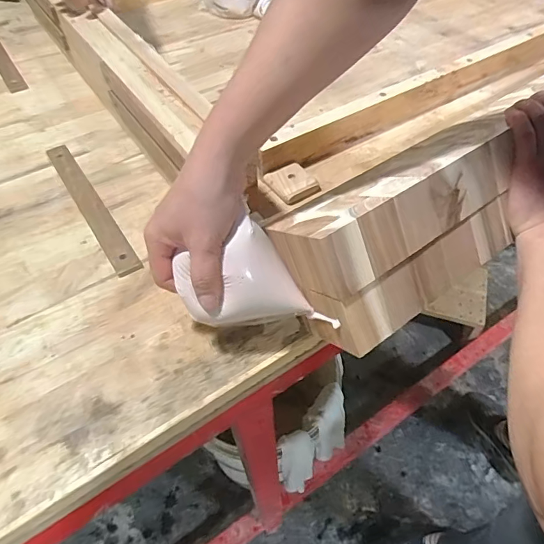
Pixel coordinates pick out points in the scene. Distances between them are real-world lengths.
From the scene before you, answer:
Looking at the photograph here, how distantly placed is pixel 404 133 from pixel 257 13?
1.390ft

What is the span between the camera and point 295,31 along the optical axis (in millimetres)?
293

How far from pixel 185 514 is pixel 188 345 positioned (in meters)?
0.827

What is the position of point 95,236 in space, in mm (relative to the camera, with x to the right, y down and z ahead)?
(-193, -40, 500)

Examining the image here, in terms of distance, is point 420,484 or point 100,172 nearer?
point 100,172

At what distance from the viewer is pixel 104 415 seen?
1.244 feet

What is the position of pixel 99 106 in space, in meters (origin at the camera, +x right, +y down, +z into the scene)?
(-0.252, -0.243, 0.660)

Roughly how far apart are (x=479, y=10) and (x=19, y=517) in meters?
1.025

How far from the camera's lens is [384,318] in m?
0.355

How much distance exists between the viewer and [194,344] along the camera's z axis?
418mm

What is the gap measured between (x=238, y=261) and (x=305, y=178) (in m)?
0.232

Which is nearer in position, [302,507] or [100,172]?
[100,172]

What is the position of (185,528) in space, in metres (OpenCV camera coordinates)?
(-0.194, 0.578, 1.055)

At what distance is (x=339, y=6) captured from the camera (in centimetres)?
28.1

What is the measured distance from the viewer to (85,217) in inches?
20.35

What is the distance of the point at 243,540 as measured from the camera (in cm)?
95.5

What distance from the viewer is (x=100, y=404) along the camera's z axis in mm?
384

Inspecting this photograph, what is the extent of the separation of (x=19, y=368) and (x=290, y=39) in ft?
1.153

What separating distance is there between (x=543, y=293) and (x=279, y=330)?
220mm

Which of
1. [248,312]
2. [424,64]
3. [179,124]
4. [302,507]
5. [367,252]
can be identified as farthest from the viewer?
[302,507]

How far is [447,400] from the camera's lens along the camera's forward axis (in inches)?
48.01

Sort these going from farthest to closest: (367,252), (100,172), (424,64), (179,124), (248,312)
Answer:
(424,64), (100,172), (179,124), (248,312), (367,252)

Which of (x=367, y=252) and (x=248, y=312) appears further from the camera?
(x=248, y=312)
